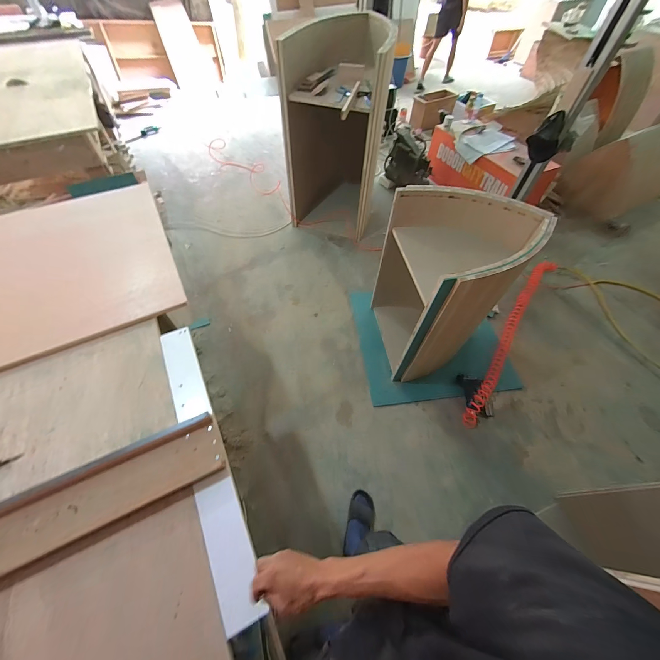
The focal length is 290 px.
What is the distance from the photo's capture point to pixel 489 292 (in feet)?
3.591

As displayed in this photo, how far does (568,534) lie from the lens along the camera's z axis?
123.9 cm

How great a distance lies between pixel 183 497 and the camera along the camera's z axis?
0.643 m

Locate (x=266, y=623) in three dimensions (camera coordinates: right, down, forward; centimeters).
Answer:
(-21.4, 99.1, 96.2)

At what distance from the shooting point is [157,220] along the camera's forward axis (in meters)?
1.136

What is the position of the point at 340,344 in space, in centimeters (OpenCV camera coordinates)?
(6.7, 9.4, 181.4)

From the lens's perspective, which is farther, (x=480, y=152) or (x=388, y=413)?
(x=480, y=152)

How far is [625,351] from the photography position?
175.3 centimetres

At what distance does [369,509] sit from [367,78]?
7.611 ft

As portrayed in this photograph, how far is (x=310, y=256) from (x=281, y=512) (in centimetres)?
171.1

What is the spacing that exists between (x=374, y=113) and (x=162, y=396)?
175.2cm

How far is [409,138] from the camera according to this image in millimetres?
2319

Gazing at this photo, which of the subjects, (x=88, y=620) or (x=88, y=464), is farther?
(x=88, y=464)

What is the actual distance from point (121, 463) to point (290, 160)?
1952 millimetres

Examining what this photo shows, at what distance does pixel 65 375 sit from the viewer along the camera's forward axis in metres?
0.790

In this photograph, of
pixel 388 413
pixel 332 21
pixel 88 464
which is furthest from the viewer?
pixel 332 21

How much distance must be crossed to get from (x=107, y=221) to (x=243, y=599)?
1.334m

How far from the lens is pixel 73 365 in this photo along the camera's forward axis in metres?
0.807

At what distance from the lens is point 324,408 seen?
157.3 centimetres

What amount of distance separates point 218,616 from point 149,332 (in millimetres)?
721

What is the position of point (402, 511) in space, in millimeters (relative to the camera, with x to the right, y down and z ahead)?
(333, 832, 1309)

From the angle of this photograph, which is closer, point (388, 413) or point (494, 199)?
point (494, 199)

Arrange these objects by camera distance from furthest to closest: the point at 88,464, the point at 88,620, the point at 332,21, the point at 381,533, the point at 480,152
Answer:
the point at 480,152 → the point at 332,21 → the point at 381,533 → the point at 88,464 → the point at 88,620
